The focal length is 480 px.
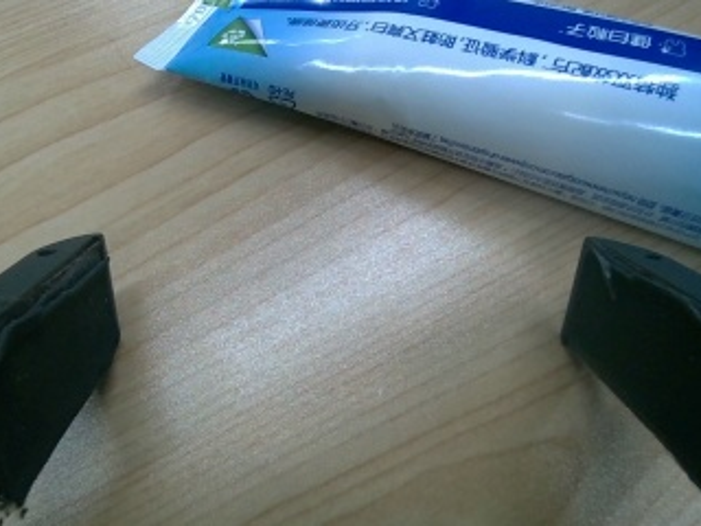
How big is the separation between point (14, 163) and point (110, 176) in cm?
2.4

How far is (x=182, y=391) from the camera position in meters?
0.092

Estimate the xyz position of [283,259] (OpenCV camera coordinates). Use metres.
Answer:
(-0.015, -0.001, 0.105)

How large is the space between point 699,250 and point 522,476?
6.0cm

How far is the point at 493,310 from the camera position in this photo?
10.6 centimetres

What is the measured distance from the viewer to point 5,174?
0.348ft

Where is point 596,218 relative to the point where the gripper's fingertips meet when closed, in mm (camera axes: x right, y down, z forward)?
(57, -17, 4)

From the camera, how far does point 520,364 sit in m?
0.101

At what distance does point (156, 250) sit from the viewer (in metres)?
0.103

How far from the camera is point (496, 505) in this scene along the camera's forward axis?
9.0 centimetres

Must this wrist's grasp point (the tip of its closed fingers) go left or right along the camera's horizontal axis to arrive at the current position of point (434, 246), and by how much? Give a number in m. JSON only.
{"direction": "right", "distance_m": 0.018}

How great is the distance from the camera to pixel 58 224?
10.3 centimetres

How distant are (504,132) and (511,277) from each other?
32 millimetres

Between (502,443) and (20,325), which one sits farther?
(502,443)

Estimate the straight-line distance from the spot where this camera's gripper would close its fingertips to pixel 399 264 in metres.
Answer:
0.013

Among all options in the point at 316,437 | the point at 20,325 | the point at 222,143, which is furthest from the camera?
the point at 222,143

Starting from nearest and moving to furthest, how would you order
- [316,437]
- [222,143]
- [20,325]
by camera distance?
[20,325], [316,437], [222,143]

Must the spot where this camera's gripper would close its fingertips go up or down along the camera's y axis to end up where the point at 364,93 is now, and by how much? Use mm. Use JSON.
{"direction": "up", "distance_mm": 43}

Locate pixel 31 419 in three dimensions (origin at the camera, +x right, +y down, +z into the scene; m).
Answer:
(-0.044, 0.022, 0.062)

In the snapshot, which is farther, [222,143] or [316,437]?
[222,143]

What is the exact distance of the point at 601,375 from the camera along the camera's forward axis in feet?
0.270

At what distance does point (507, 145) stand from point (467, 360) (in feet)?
0.147

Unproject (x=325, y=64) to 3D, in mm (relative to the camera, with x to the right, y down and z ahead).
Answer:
(-6, -43, 102)

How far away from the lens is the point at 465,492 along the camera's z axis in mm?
91

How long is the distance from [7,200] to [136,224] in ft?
0.104

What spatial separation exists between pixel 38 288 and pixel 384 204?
0.242ft

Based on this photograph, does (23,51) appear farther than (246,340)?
Yes
